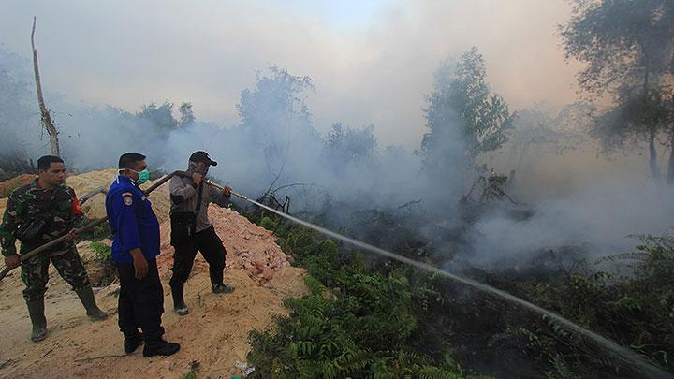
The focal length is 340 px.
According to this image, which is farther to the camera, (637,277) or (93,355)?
(637,277)

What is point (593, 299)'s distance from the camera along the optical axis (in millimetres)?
5336

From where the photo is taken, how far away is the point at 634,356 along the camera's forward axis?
14.5 ft

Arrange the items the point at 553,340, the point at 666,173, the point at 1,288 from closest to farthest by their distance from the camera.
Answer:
1. the point at 553,340
2. the point at 1,288
3. the point at 666,173

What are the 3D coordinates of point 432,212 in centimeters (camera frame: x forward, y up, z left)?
(1438, -98, -401)

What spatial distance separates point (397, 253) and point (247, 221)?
148 inches

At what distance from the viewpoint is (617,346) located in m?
4.68

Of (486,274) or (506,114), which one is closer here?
(486,274)

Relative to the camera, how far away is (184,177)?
3.96 metres

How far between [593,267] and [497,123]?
10322 millimetres

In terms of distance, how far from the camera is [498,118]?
634 inches

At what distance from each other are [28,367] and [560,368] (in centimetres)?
587

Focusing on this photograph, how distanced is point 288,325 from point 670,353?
4943 millimetres

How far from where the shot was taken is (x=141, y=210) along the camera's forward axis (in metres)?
3.24

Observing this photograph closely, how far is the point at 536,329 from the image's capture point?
520 cm

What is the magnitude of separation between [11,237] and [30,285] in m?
0.59

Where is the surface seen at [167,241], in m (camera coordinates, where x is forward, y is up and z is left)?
(6.57, -1.00, 3.25)

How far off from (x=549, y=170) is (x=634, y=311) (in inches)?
759

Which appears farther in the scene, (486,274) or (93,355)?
(486,274)

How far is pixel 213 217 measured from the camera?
7.57 metres

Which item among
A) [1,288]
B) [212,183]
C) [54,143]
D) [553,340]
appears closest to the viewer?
[212,183]

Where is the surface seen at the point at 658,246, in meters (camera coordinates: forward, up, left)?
(5.48, -0.91, -5.12)

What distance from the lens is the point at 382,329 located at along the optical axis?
393cm
